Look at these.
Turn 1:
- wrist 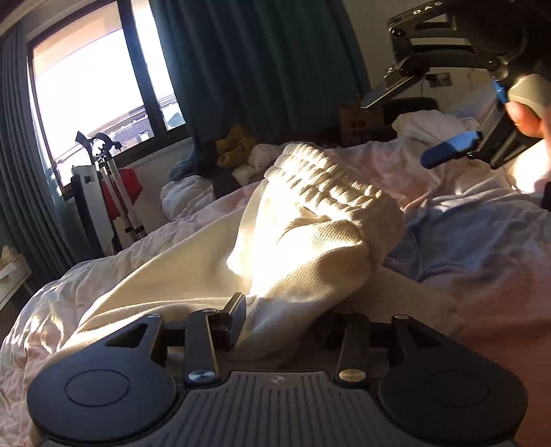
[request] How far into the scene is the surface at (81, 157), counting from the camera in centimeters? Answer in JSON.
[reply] {"result_cm": 128}
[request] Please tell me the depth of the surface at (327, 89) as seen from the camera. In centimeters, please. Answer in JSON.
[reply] {"result_cm": 152}
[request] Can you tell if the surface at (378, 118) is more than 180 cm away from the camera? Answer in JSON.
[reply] {"result": false}
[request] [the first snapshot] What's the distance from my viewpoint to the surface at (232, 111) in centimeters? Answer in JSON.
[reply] {"result_cm": 136}
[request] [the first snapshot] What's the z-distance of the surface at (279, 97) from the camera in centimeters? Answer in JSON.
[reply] {"result_cm": 143}
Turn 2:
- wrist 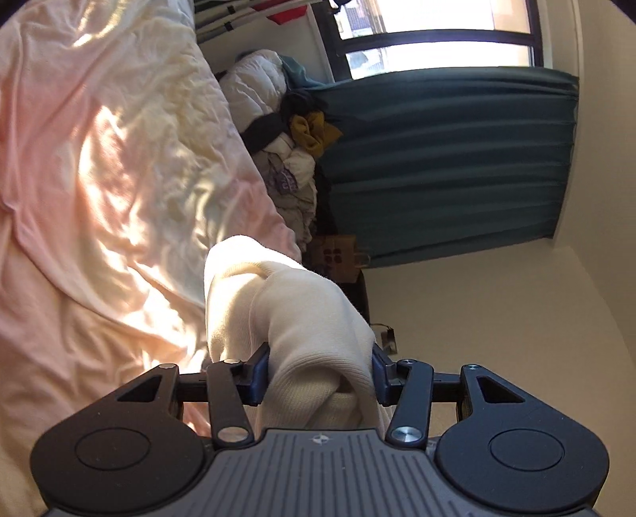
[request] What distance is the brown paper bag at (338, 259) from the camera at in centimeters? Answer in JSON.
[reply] {"result_cm": 182}
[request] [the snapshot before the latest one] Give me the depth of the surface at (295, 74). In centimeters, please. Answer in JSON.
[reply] {"result_cm": 142}
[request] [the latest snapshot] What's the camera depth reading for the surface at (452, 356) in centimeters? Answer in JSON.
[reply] {"result_cm": 164}
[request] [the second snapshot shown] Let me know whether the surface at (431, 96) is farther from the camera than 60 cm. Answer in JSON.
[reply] {"result": true}
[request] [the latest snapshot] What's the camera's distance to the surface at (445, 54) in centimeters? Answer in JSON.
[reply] {"result_cm": 126}
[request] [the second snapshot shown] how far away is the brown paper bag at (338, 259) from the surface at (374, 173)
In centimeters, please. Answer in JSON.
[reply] {"result_cm": 57}
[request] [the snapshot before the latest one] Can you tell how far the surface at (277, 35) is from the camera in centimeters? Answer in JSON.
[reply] {"result_cm": 127}
